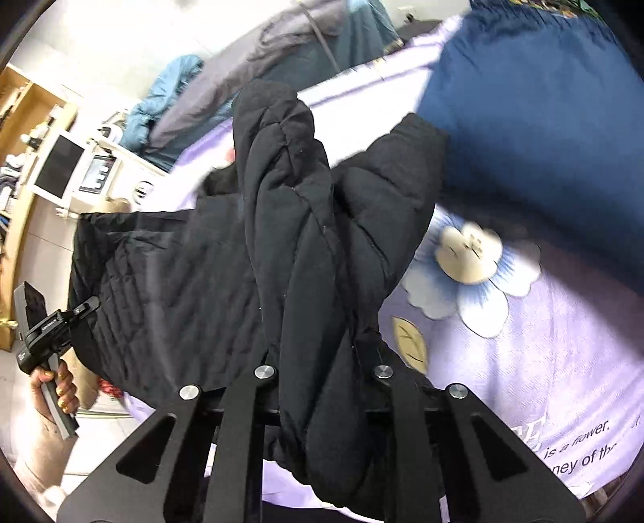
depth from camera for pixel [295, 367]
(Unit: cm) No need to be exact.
about 7 cm
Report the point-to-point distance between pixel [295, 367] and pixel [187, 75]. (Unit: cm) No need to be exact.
about 180 cm
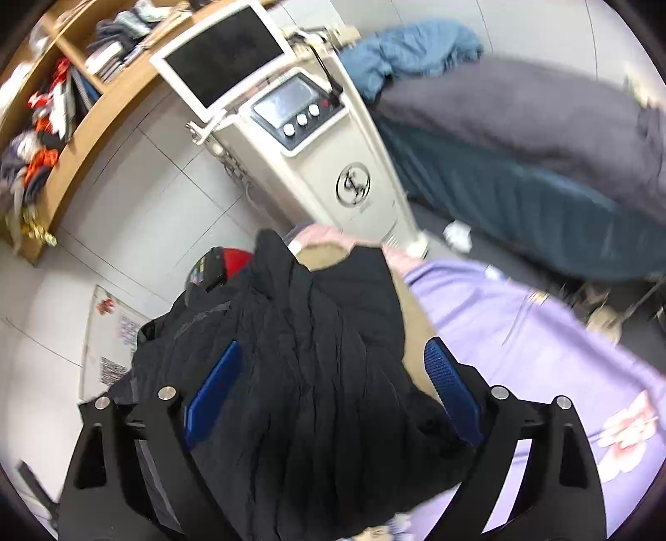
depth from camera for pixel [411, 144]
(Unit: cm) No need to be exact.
about 88 cm
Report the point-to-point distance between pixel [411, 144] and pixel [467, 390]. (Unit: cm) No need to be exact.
about 101 cm
